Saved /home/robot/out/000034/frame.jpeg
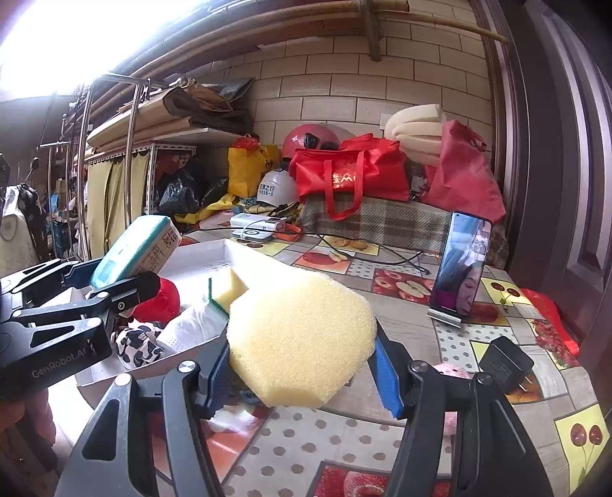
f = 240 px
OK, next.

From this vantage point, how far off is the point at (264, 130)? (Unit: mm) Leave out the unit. 1112
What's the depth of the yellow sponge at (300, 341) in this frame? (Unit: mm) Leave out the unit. 90
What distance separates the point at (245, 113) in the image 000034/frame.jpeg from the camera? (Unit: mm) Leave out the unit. 1036
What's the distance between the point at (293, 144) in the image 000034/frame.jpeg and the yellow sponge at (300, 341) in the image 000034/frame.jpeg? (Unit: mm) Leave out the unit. 922
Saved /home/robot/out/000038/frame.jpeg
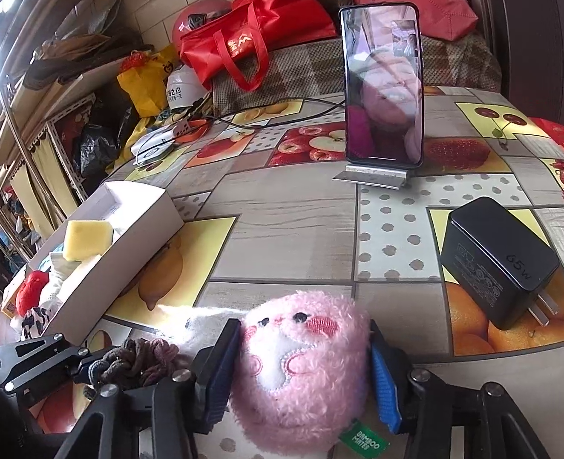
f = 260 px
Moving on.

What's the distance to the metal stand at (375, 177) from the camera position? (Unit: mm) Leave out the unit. 206
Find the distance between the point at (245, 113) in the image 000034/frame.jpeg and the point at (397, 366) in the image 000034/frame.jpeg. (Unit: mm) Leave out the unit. 1297
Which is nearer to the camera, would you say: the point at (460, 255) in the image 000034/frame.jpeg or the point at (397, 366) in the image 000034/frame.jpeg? point at (397, 366) in the image 000034/frame.jpeg
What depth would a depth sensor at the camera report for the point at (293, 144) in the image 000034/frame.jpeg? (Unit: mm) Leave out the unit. 867
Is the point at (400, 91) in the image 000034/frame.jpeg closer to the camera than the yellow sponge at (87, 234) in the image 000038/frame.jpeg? no
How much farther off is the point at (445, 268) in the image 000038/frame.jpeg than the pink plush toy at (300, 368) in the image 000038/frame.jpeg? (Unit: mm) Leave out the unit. 59
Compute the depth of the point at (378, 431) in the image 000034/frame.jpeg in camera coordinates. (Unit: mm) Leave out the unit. 145
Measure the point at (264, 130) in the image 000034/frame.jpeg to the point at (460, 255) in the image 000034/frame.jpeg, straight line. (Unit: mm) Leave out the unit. 1147
